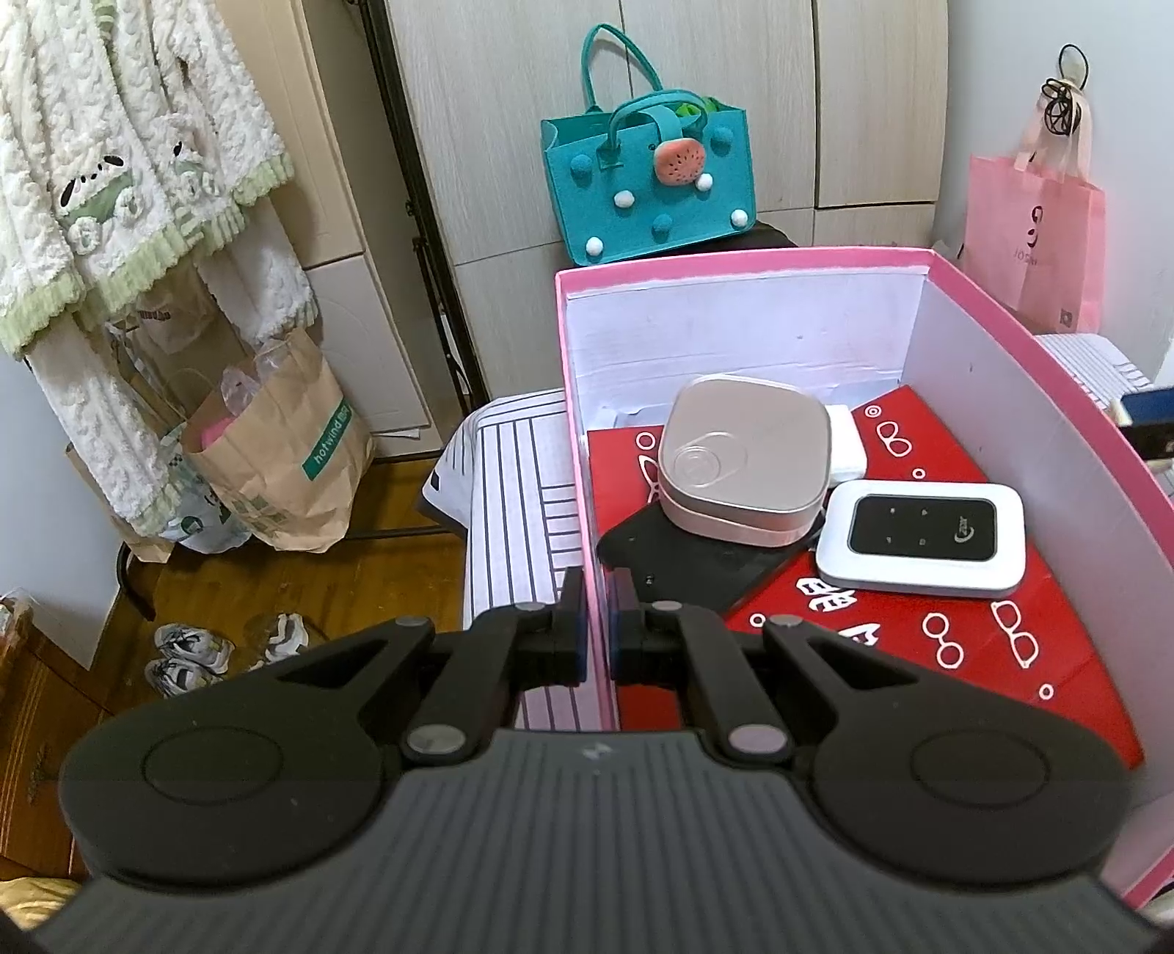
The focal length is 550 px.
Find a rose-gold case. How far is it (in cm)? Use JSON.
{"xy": [742, 463], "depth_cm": 22.1}
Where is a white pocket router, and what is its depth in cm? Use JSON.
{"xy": [921, 540], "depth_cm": 20.5}
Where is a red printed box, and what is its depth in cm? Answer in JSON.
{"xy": [918, 646], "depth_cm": 18.7}
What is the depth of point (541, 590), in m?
0.25
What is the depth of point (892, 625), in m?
0.20
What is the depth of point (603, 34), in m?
0.69
